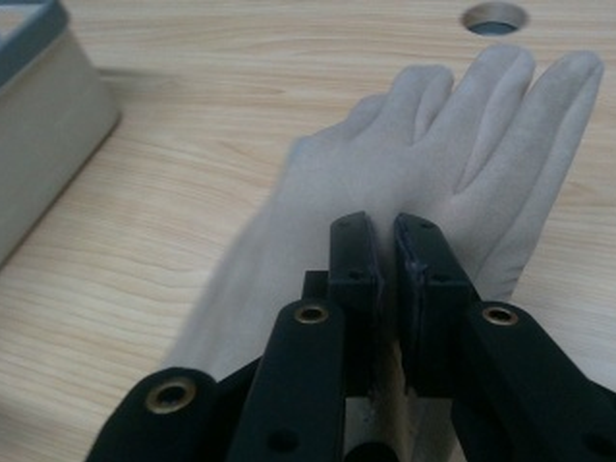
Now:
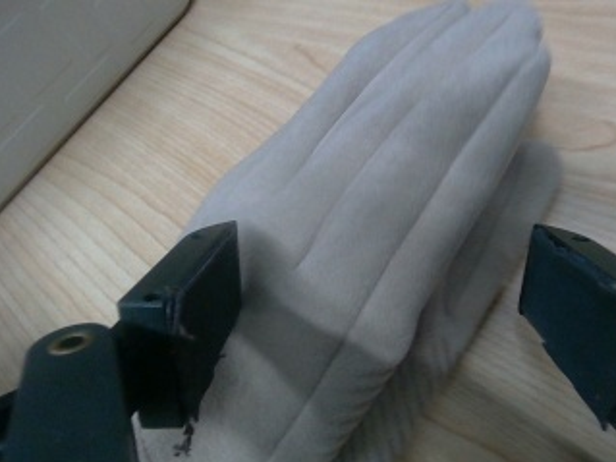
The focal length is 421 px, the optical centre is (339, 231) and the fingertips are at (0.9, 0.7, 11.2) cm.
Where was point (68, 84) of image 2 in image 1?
[34, 187]
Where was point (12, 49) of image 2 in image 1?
out of view
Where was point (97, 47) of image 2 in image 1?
[55, 157]
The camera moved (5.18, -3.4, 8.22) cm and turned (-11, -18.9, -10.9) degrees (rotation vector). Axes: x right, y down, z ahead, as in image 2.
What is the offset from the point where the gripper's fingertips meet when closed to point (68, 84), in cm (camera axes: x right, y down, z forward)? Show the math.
Same point in image 1: (34, 187)
Lens distortion: small
Without the rotation = (34, 187) rotated by (11, 18.9, 10.9) degrees = (220, 77)
Disparity in x = 220 - 68 = 152 px
Pixels from centre = 220 - 339 = -119 px
Depth = (focal length * move right - pixels from centre * move ahead) / disparity = (421 * 5.18 - (-119) * 8.22) / 152 = (2180.78 - (-978.18)) / 152 = 3158.96 / 152 = 20.8 cm
Right of the camera: about -13.5 cm
Down from the camera: about -7.4 cm
Offset = (right, down, depth) - fingertips = (-13.5, -7.4, 20.8) - (0.9, 0.7, 11.2) = (-14.4, -8.1, 9.6) cm
Would the fingertips close on that exact spot? no
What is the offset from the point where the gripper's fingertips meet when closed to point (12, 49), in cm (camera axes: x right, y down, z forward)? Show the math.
Same point in image 1: out of view, so can't triangulate
Depth: about 18.5 cm
Right of the camera: about -14.5 cm
Down from the camera: about -8.1 cm
Offset = (right, down, depth) - fingertips = (-14.5, -8.1, 18.5) - (0.9, 0.7, 11.2) = (-15.4, -8.8, 7.3) cm
Would the fingertips close on that exact spot? no
